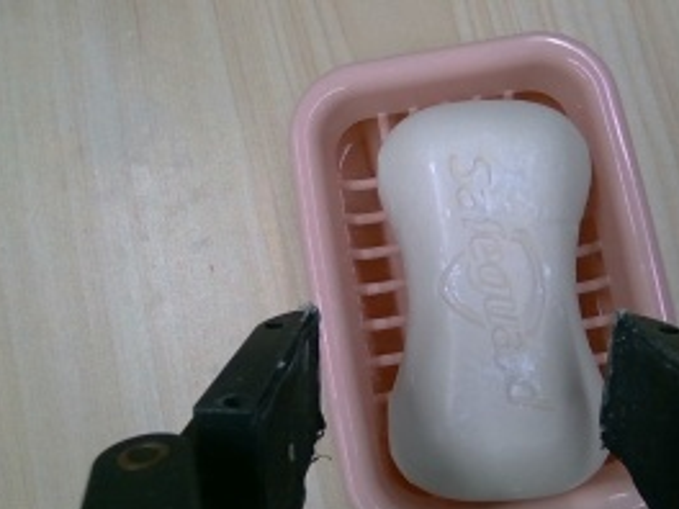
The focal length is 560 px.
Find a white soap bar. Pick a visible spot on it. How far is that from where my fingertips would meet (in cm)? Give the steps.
Where the fingertips would meet: pixel (452, 340), depth ≈ 11.2 cm
White soap bar: pixel (495, 302), depth ≈ 12.1 cm
Forward = object depth − fingertip depth = 12.1 − 11.2 = 0.9 cm
Right of the fingertips ≈ 1.0 cm
Down from the fingertips ≈ -0.8 cm
Straight-line distance = √(forward² + right² + down²) = √(0.9² + 1.0² + (-0.8)²) = 1.6 cm
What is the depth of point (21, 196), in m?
0.175
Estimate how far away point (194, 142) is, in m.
0.175
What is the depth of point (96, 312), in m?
0.170
